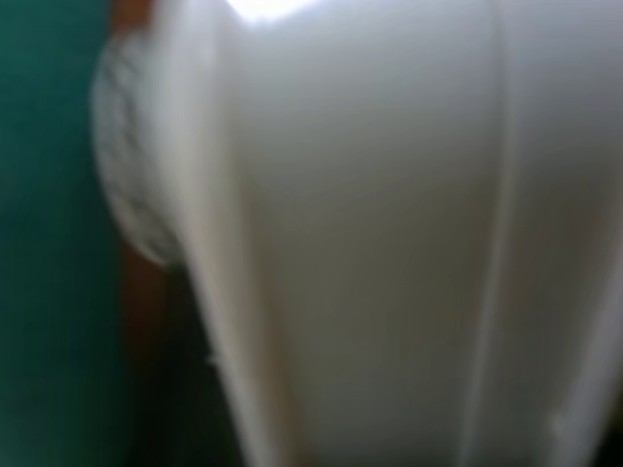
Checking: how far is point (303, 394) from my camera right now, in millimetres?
77mm
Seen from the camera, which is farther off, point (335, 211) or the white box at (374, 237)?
point (335, 211)
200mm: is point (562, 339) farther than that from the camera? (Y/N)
N
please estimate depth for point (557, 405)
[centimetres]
8.7cm
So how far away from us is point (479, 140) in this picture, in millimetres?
80mm
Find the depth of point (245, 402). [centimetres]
7.7cm
